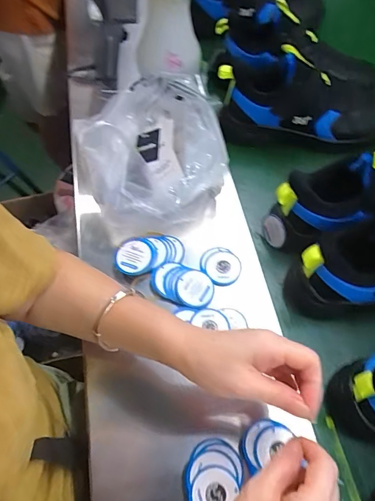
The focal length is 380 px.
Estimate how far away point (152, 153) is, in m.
0.49
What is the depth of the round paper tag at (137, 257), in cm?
50.0
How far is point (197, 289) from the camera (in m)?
0.48
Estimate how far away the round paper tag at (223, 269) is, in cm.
50.7
